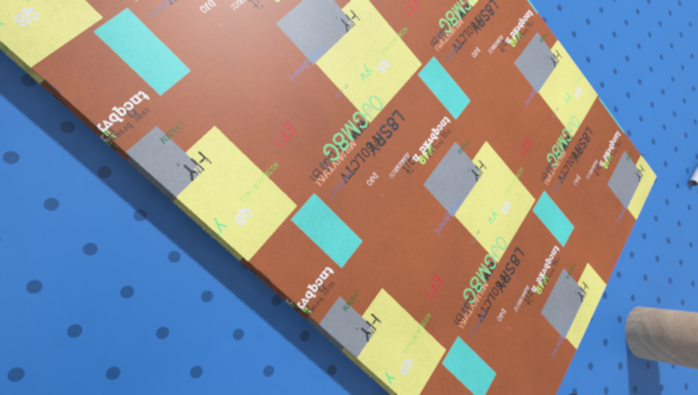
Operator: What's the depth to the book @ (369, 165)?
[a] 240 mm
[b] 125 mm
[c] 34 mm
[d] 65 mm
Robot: b
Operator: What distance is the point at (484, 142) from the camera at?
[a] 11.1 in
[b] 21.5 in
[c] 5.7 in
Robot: c
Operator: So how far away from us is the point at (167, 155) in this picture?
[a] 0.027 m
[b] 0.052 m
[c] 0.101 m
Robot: c
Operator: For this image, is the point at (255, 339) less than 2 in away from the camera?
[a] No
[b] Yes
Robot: a
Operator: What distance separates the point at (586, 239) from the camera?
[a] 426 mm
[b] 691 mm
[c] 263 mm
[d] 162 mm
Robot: d
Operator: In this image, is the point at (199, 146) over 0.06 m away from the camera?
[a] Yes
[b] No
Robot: a
